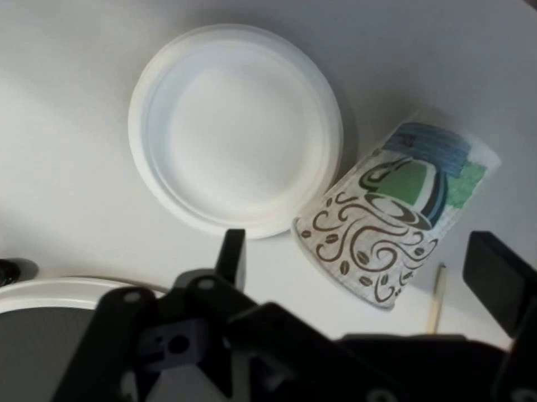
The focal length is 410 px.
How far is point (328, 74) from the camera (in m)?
0.277
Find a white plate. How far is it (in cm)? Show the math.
Location: (236, 124)
Edge pixels: (161, 201), (307, 56)
Size in pixels = √((307 − 161)² + (201 − 56)²) = 206 px
Actual size ≈ 15.1 cm
Distance = focal length × actual size / size in pixels = 410 × 15.1 / 206 = 30.1 cm
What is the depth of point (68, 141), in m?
0.319
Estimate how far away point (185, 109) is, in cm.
29.6
